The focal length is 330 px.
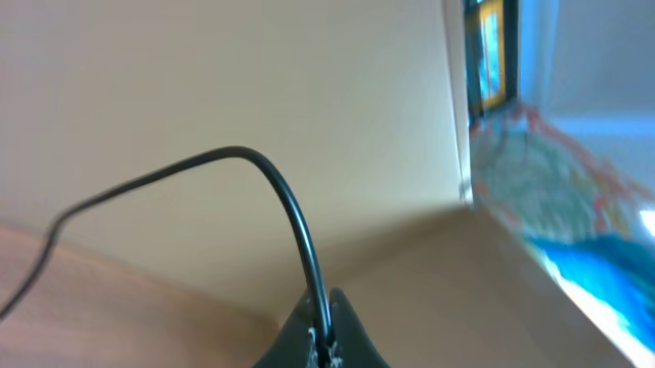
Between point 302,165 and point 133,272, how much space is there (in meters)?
0.41

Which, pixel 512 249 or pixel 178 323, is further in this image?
pixel 512 249

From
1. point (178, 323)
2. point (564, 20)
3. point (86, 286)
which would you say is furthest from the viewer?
point (564, 20)

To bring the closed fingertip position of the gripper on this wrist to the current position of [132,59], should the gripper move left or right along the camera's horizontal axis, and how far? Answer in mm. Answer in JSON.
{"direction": "left", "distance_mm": 235}

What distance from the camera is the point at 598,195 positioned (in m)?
1.48

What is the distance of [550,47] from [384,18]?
1.32 meters

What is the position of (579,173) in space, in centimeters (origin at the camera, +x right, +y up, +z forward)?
(119.8, 5.5, 156.6)

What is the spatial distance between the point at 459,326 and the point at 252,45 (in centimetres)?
81.1

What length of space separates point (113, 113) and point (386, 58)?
1.307 ft

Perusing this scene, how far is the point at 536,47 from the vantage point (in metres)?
1.46

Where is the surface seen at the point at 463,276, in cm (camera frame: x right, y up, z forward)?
(36.8, -25.1, 90.3)

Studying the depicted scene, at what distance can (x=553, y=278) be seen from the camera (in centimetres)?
79.8

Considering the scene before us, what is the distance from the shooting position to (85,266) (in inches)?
22.78

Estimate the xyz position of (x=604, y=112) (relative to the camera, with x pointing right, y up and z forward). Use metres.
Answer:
(1.251, 0.326, 1.488)

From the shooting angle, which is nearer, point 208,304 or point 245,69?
point 245,69

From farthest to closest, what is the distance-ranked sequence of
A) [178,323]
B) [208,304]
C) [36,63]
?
1. [208,304]
2. [178,323]
3. [36,63]

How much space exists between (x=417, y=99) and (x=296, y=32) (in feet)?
0.87

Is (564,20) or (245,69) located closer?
(245,69)

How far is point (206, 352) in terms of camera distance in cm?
72.5

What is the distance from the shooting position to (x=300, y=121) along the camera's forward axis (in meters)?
0.55

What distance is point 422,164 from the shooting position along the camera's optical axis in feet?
2.46

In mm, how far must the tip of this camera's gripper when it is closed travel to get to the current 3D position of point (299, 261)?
825

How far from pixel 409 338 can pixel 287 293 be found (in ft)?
1.23

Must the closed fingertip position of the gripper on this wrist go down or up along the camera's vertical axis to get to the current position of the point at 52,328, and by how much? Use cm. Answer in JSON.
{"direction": "down", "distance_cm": 17.6}

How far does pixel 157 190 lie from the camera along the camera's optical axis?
1.840 ft

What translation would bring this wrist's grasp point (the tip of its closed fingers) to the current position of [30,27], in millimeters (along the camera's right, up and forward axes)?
(-309, 198, 247)

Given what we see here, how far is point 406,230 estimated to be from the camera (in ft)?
3.15
